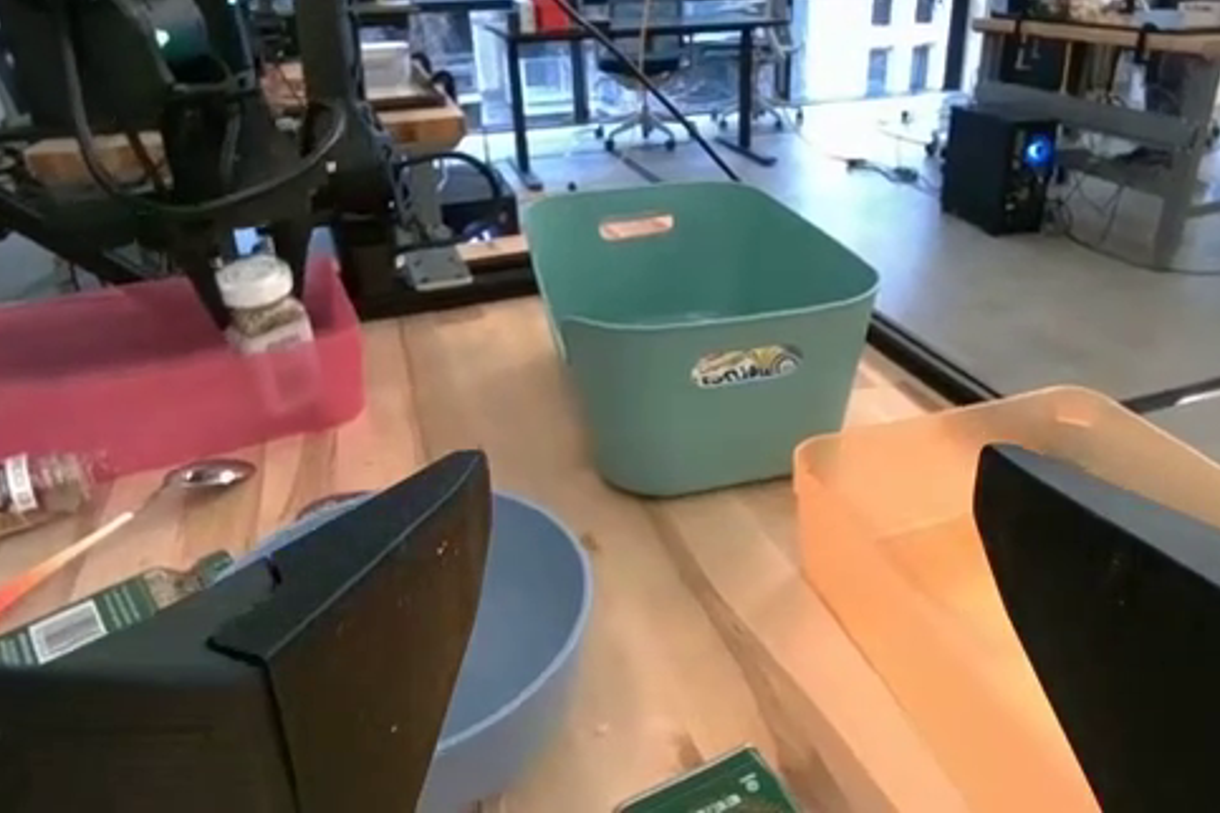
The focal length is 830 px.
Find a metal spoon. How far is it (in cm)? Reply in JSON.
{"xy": [215, 473], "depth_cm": 49.8}
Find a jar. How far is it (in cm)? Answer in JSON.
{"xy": [266, 329], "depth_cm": 51.4}
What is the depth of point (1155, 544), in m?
0.076
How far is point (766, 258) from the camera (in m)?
0.631
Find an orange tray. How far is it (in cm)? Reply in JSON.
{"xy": [968, 690], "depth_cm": 30.8}
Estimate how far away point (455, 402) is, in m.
0.595
